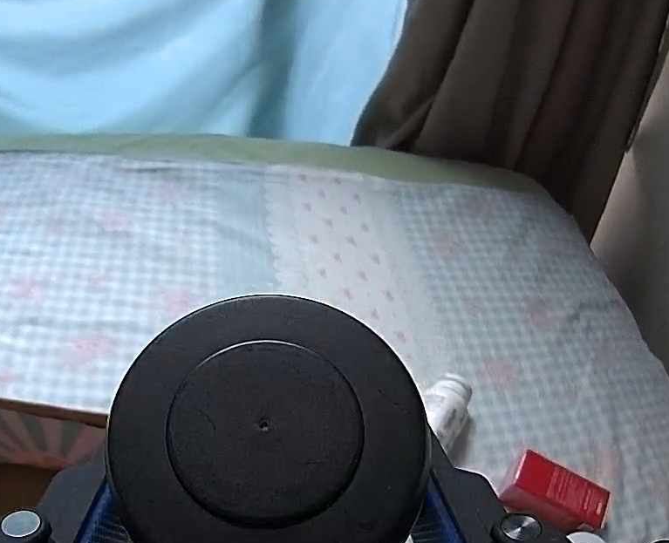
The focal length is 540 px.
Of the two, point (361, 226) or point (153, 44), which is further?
point (153, 44)

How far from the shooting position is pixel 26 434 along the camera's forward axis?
33.9 cm

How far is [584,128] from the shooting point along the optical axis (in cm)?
87.9

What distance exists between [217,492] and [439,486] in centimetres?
4.0

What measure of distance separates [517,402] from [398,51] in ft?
1.812

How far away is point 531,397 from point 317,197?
0.374 meters

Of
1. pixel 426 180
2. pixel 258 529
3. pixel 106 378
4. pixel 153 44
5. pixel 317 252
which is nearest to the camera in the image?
pixel 258 529

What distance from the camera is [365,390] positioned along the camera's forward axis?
0.091 m

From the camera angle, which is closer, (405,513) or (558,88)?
(405,513)

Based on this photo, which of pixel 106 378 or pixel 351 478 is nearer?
pixel 351 478

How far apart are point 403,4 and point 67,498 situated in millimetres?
990

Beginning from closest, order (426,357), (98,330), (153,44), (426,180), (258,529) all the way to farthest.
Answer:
(258,529), (98,330), (426,357), (426,180), (153,44)

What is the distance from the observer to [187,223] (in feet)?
2.082

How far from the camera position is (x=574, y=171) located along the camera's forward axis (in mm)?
919

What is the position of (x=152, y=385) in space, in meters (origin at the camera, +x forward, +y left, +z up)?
(0.086, 0.031, -0.020)

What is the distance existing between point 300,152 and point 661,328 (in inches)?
26.37

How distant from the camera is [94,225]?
0.601m

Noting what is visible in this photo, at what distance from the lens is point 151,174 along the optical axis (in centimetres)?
68.5

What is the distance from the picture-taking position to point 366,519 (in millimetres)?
80

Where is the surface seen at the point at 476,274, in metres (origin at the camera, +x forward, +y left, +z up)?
(0.664, -0.180, -0.004)

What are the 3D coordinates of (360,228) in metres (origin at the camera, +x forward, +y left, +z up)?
(0.687, -0.034, 0.055)

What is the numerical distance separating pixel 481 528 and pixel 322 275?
53.9cm

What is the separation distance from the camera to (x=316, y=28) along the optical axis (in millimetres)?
909
